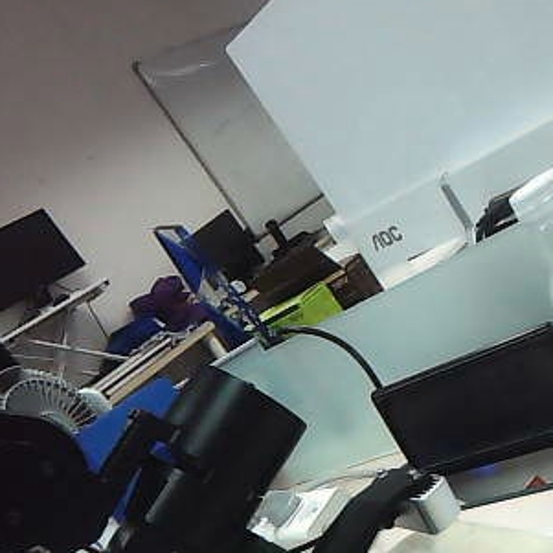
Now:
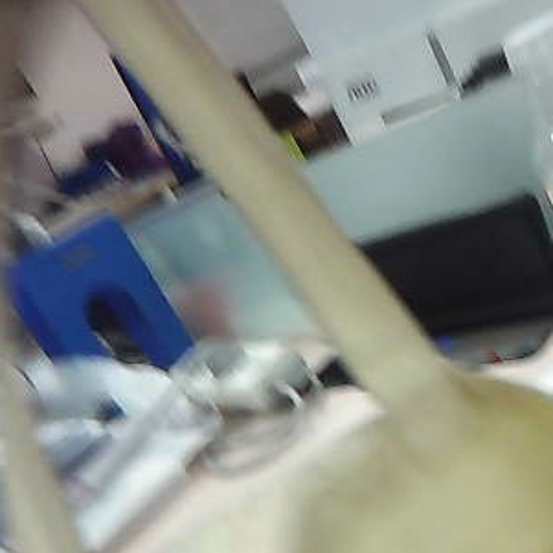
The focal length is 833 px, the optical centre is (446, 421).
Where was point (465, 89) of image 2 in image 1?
[481, 232]
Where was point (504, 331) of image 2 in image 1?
[544, 454]
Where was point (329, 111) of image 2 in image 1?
[357, 258]
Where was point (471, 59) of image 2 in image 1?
[484, 204]
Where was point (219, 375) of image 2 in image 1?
[277, 524]
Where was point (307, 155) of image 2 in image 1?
[341, 301]
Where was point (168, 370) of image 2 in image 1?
hidden
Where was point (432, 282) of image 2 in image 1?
[470, 413]
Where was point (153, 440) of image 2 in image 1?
out of view
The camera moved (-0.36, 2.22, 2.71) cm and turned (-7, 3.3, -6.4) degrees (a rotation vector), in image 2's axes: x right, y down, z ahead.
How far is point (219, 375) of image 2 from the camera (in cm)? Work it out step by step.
In image 1: (277, 524)
Lens distortion: small
With the camera's turn undone = (277, 524) rotated by (7, -3.3, 6.4) degrees = (223, 400)
Parallax in y = 400 − 375 = 25 px
Pixels from centre = 400 − 421 = -21 px
Depth = (focal length × move down − pixels from centre × move ahead) ÷ parallax = (833 × 2.22 − (-21) × 2.71) ÷ 25 = (1849.26 − (-56.91)) ÷ 25 = 1906.17 ÷ 25 = 76.2 cm
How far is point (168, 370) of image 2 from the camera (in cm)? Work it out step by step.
In image 1: hidden, so can't triangulate
Depth by eye ≈ 97.5 cm
